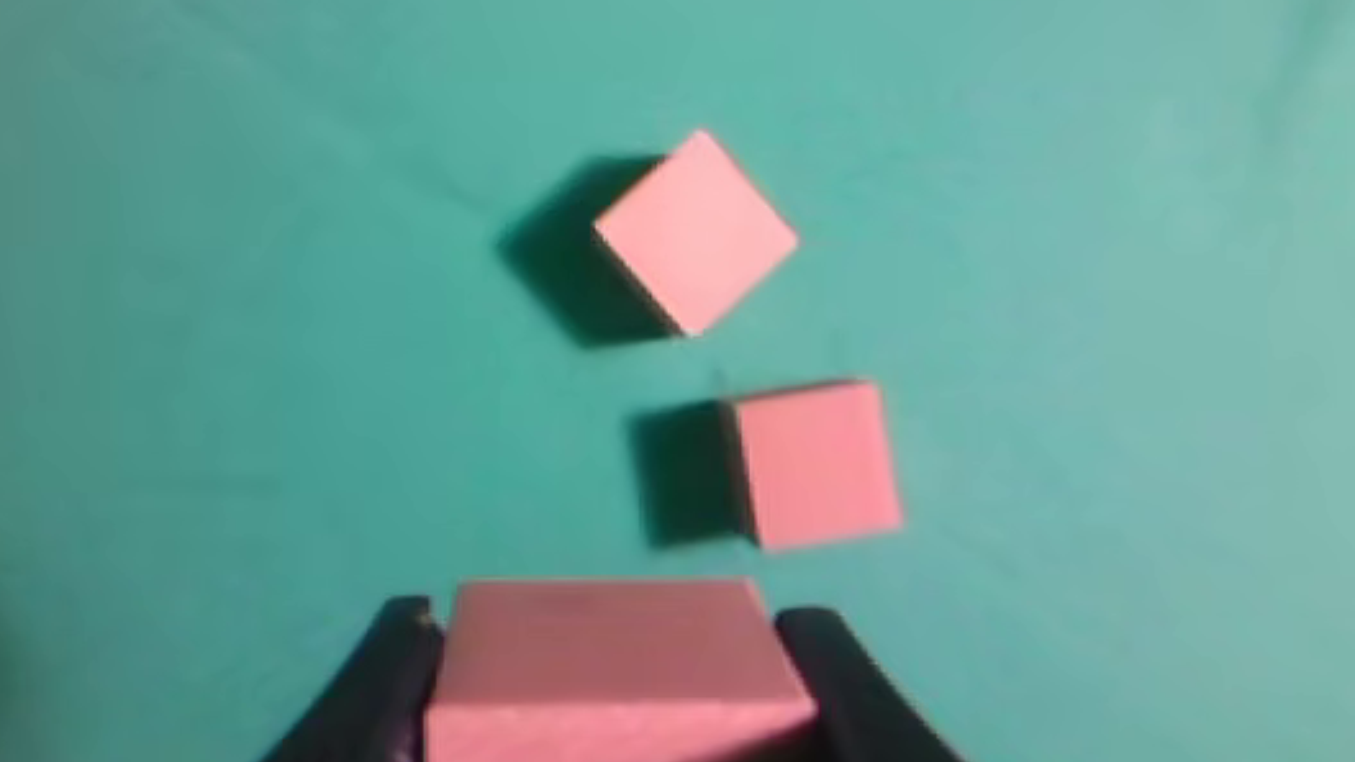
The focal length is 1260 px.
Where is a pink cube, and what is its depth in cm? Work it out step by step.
Position in the image: (694, 234)
Edges: (645, 174), (745, 294)
Size in the image = sqrt((745 - 645)^2 + (294 - 174)^2) = 156 px
Physical size ≈ 3.3 cm
Distance from the camera = focal length * physical size / size in the image = 1260 * 3.3 / 156 = 26.7 cm
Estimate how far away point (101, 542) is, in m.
0.272
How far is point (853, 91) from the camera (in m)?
0.293
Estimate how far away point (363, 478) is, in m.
0.278
